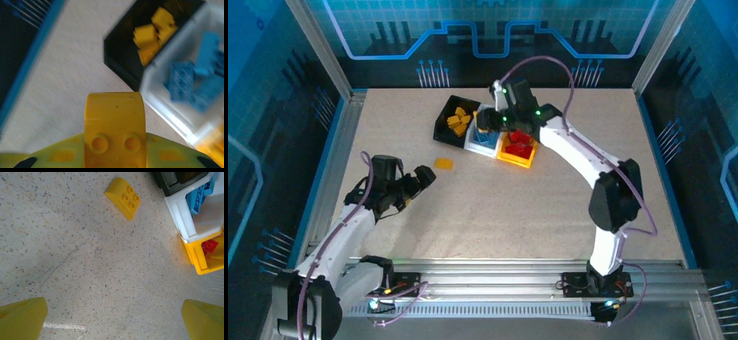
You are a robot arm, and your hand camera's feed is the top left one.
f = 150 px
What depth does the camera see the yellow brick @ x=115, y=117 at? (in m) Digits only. 0.078
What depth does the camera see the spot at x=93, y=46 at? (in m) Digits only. 0.423
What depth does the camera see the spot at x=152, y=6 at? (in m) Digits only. 0.314
